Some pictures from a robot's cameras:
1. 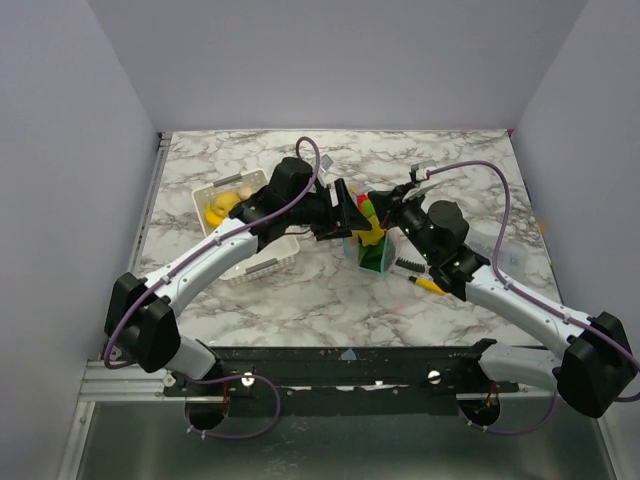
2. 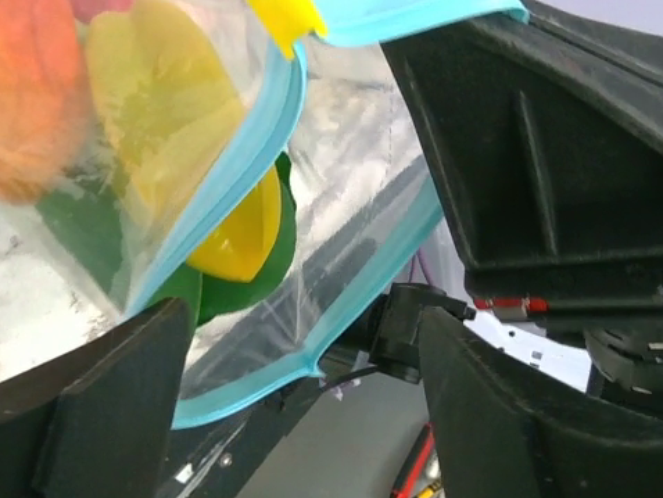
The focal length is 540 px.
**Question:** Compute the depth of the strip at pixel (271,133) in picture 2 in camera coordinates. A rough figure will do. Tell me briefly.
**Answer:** 5 inches or so.

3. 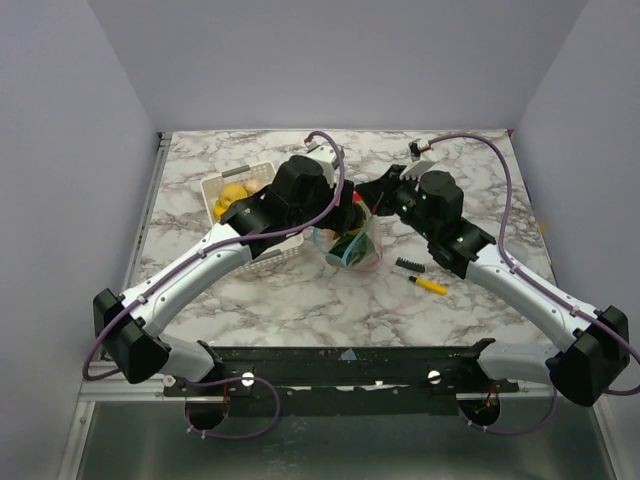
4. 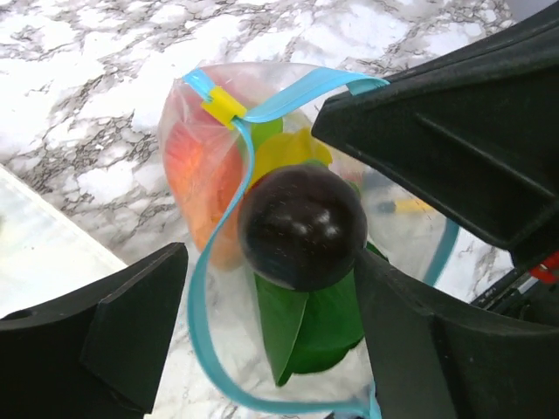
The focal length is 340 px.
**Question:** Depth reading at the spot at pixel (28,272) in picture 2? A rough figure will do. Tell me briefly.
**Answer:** It's about 12 inches away.

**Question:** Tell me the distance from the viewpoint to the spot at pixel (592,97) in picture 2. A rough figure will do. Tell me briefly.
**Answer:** The depth is 5 inches.

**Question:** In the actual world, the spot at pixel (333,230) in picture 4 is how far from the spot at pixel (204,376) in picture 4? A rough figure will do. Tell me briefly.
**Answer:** It's about 12 inches.

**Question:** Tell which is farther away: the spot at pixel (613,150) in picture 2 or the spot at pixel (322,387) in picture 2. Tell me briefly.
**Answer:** The more distant is the spot at pixel (322,387) in picture 2.

